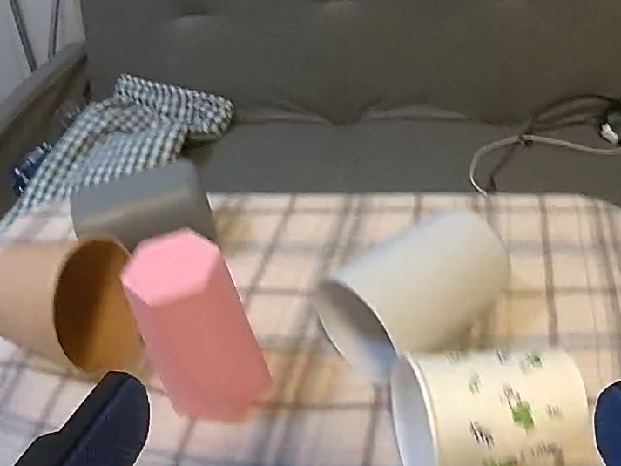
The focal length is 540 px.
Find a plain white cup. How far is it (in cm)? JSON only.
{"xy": [415, 289], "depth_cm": 27.4}
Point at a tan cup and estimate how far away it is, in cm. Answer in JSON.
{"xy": [52, 297], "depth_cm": 25.8}
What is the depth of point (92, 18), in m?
0.963
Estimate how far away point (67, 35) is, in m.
1.084
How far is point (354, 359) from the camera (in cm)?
31.2
